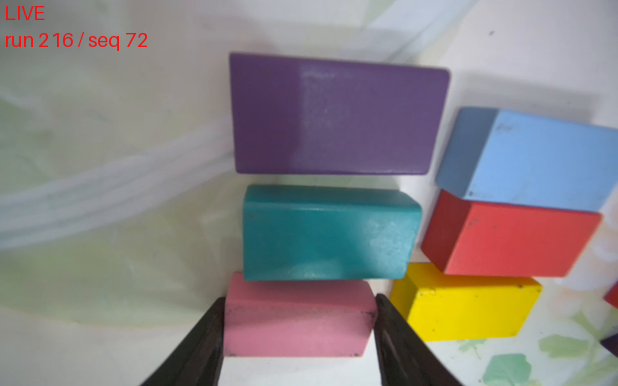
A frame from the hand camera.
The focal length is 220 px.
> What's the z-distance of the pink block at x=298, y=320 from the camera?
3.2 inches.
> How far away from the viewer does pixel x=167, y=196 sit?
3.0 inches.
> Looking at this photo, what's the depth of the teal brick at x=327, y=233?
2.8 inches.
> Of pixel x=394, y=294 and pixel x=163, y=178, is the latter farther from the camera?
No.
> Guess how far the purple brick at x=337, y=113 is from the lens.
2.4 inches.
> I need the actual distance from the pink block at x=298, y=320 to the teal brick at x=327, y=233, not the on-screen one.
1.4 inches.
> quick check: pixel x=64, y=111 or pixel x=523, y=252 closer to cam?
Pixel x=64, y=111.
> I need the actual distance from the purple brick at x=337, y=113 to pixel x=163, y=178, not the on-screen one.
2.4 inches.
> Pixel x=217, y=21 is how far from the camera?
2.4 inches.
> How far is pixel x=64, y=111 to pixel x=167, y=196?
1.4 inches.
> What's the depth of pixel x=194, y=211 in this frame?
3.2 inches.
